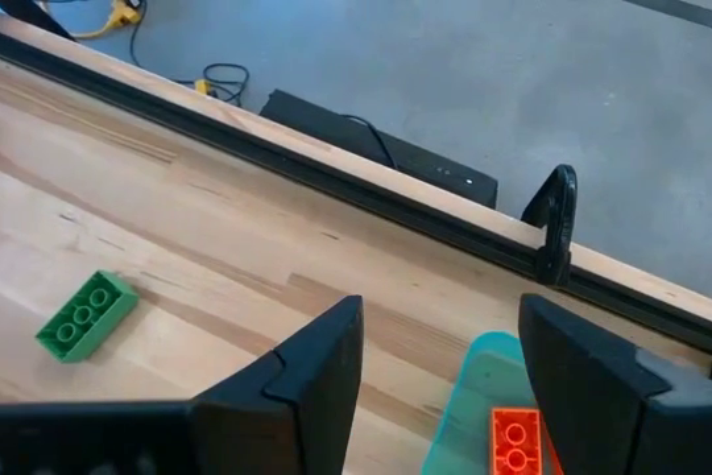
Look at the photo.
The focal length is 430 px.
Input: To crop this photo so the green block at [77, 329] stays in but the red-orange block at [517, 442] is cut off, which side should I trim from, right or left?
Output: right
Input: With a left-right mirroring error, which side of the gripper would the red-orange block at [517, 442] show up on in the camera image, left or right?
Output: left
